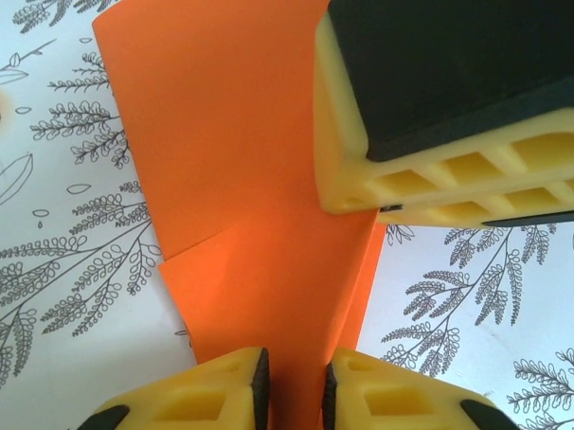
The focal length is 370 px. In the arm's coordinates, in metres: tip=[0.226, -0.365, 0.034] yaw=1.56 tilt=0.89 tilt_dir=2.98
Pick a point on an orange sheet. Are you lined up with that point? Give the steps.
Orange sheet: at (266, 270)
Spot straight below the gripper: (291, 364)
Error right in the picture: about -0.007 m
Error up in the picture: about 0.027 m
Picture right, in the arm's axes = (cos(yaw), sin(yaw)) = (cos(1.56), sin(1.56)) = (0.011, 1.000)
Picture up, in the arm's axes = (-sin(yaw), cos(yaw)) = (-1.000, 0.011)
Move = error right * picture right + error up * picture up = -0.007 * (0.011, 1.000) + 0.027 * (-1.000, 0.011) = (-0.027, -0.007) m
Goal = tip + move = (0.226, -0.365) + (-0.027, -0.007) = (0.199, -0.372) m
Length of the move = sqrt((-0.027)^2 + (-0.007)^2) = 0.028 m
Lined up (within 0.02 m)? 0.028 >= 0.02, so no
